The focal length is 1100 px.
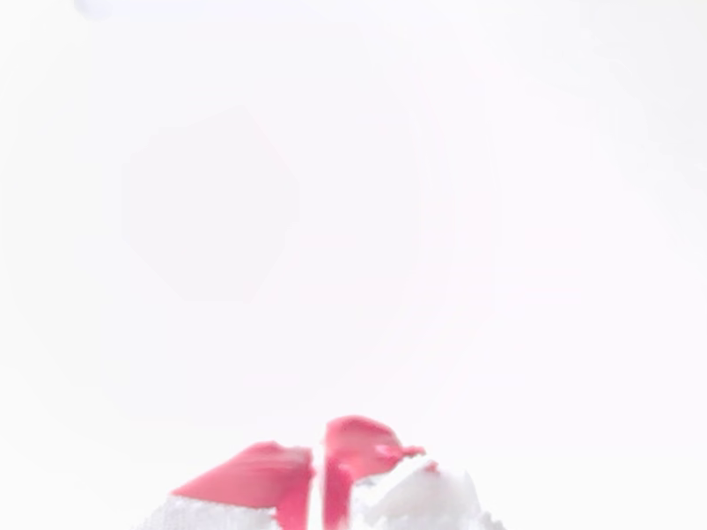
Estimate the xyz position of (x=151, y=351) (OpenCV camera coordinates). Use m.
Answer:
(-0.038, 0.017, 0.204)

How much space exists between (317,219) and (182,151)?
0.029 m

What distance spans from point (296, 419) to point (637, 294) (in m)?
0.076

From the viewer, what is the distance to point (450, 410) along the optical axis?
0.698ft

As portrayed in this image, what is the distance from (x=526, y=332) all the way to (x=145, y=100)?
88 millimetres

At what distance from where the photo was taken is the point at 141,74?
0.206 metres

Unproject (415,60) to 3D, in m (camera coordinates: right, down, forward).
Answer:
(0.013, -0.041, 0.215)

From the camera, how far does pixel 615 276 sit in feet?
0.724

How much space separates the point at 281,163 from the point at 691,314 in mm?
94

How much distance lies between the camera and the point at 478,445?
0.214 meters

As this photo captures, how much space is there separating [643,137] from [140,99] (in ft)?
0.344

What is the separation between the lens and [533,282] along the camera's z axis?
21.8 centimetres

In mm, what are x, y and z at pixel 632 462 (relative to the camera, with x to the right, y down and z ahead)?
(60, 42, 220)

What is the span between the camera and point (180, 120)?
0.679 feet

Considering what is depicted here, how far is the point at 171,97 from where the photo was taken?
0.679 feet

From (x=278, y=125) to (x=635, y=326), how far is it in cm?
8.5

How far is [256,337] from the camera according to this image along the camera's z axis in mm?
208

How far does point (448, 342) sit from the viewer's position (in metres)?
0.214
